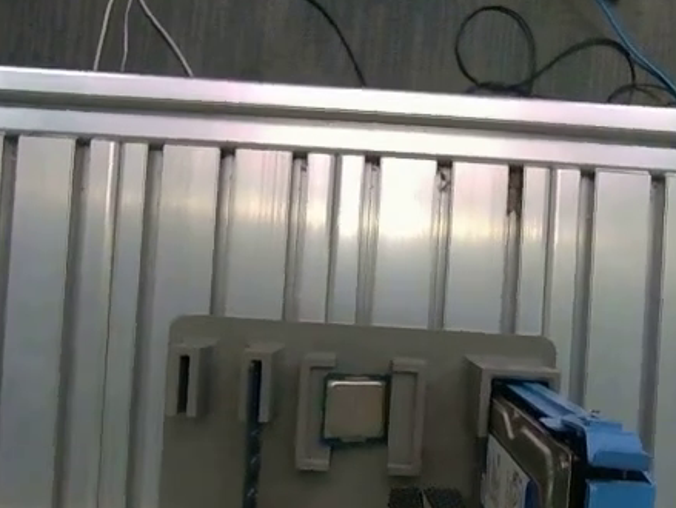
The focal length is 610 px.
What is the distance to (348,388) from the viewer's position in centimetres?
31.4

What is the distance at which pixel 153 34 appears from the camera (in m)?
1.24

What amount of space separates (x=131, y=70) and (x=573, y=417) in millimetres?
1221

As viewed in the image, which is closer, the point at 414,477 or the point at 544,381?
the point at 544,381

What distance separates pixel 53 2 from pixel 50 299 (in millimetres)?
1124

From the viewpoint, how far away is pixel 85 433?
34.0cm

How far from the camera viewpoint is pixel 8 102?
360mm

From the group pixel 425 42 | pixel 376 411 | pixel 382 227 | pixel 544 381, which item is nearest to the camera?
pixel 544 381

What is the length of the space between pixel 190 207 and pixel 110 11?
1073mm

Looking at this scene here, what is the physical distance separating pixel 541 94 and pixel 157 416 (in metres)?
1.06

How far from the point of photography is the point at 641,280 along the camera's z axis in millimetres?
328

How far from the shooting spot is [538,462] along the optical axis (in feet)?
0.66

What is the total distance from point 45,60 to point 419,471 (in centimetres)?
122.7

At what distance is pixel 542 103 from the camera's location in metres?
0.34

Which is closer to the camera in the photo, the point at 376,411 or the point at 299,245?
the point at 376,411

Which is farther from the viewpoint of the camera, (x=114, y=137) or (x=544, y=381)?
(x=114, y=137)

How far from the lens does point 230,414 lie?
0.33 m

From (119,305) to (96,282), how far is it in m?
0.02

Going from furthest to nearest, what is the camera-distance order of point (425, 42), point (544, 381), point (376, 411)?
point (425, 42) → point (376, 411) → point (544, 381)

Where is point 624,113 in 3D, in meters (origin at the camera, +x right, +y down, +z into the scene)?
(0.160, -0.079, 0.333)

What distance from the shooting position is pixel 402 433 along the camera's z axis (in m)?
0.31

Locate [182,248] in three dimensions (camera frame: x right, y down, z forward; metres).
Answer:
(-0.085, -0.003, 0.344)

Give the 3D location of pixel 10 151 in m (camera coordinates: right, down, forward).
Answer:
(-0.183, -0.057, 0.357)
